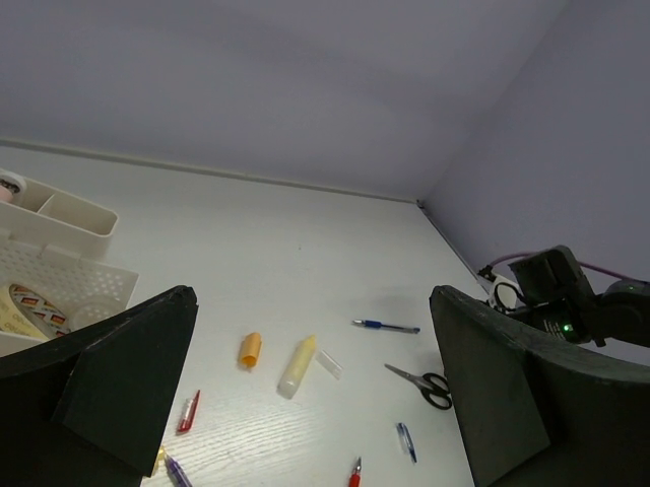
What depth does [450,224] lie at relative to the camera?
3.556 ft

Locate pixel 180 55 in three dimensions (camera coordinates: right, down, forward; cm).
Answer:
(-23.8, -31.3, 63.5)

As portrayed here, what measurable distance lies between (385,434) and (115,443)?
0.48m

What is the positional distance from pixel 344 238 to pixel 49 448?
2.432 ft

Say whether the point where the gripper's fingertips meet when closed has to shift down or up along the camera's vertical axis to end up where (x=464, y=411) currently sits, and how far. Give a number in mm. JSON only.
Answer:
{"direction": "down", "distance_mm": 32}

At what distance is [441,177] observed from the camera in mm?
1111

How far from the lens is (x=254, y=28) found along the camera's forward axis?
2.128ft

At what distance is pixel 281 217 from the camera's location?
76.4 cm

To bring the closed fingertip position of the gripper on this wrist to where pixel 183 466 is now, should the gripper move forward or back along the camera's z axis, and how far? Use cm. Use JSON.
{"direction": "forward", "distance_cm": 23.7}

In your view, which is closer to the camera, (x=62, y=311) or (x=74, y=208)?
(x=74, y=208)

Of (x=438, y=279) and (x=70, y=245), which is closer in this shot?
(x=70, y=245)

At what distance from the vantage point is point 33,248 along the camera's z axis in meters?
0.37

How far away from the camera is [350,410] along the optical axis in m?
0.52

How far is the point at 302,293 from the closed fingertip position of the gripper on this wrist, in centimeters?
49.1

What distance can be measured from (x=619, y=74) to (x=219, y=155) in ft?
2.61

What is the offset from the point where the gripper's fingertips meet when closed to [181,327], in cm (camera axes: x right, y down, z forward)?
(-4.5, 1.1, -1.3)

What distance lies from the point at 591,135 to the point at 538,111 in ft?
0.44

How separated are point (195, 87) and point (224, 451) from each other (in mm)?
573

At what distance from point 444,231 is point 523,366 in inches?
41.52

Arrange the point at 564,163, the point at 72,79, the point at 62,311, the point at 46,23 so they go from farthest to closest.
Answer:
the point at 564,163 > the point at 72,79 > the point at 46,23 > the point at 62,311

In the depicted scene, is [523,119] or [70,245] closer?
[70,245]

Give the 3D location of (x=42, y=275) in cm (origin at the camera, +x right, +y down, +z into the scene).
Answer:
(-28.4, 2.6, 39.0)

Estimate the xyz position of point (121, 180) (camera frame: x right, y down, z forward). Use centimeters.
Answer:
(-33.6, -11.3, 64.2)

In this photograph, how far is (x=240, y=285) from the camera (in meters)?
0.59

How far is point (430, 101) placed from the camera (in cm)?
90.2

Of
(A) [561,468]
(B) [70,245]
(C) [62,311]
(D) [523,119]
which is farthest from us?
(D) [523,119]

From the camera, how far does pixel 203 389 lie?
452mm
